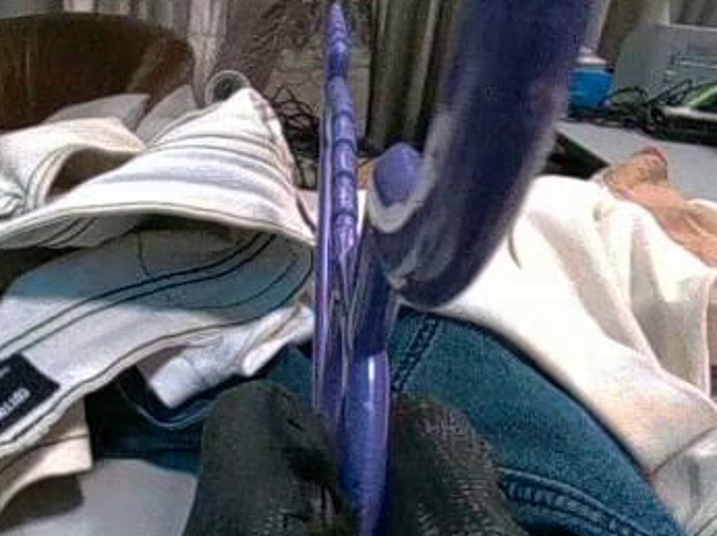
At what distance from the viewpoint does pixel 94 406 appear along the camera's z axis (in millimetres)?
333

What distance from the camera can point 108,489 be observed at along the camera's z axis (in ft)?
1.08

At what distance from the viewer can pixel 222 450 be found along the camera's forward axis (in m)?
0.07

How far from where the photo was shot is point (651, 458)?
291 mm

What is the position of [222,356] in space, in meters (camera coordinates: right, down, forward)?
(-0.055, 0.036, 0.330)

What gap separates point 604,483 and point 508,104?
9.02 inches

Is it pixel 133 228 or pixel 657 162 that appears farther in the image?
pixel 657 162

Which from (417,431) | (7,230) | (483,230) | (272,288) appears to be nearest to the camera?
(483,230)

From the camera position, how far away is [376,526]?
0.240 feet

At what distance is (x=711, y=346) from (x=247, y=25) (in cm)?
123.9

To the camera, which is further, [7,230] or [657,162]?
[657,162]

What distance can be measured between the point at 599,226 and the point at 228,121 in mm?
156

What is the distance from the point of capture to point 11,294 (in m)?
0.30

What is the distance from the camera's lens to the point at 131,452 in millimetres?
349

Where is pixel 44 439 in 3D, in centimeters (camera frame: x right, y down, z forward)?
(-11.0, 6.0, 28.1)

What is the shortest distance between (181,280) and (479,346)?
0.12 m

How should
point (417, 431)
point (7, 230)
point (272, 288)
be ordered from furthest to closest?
1. point (272, 288)
2. point (7, 230)
3. point (417, 431)

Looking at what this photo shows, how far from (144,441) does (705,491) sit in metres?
0.21

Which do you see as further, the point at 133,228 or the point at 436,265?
the point at 133,228

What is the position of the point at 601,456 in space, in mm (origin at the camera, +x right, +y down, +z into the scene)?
(76, 60, 270)

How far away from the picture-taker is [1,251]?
12.24 inches

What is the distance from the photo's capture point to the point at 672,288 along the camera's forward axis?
312 mm

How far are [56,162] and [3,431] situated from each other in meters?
0.12
